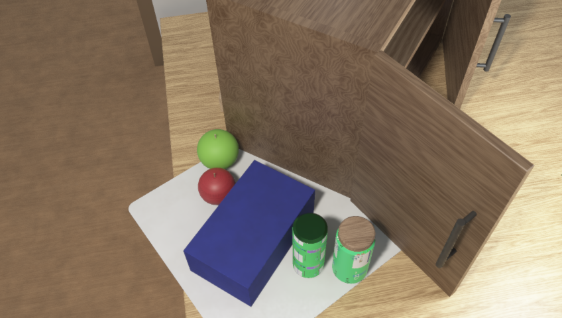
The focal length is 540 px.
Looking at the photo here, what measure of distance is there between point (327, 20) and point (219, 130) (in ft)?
1.157

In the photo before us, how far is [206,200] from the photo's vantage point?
0.970 metres

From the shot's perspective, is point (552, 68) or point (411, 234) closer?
point (411, 234)

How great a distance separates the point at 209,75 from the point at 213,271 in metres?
0.499

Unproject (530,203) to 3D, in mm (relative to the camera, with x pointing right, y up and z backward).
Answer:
(456, -81, -995)

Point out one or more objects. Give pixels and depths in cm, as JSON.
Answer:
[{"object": "can", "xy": [309, 244], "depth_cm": 81.2}, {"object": "jar", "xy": [353, 249], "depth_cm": 80.6}, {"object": "box", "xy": [249, 232], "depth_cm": 88.0}]

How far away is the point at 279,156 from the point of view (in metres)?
1.020

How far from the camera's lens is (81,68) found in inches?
95.85

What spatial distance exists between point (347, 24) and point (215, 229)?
38.4 cm

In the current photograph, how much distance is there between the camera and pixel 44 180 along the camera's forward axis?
2083 mm

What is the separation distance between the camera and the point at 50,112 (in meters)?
2.284

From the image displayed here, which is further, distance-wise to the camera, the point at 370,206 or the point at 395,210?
the point at 370,206

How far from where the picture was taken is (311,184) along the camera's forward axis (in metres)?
1.024

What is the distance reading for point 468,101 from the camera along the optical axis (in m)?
1.142

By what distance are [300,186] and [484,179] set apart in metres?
0.343

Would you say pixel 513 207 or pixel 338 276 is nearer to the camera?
pixel 338 276

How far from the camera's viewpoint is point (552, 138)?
108.0 cm

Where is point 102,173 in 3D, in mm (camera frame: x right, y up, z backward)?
(-688, -57, -2097)
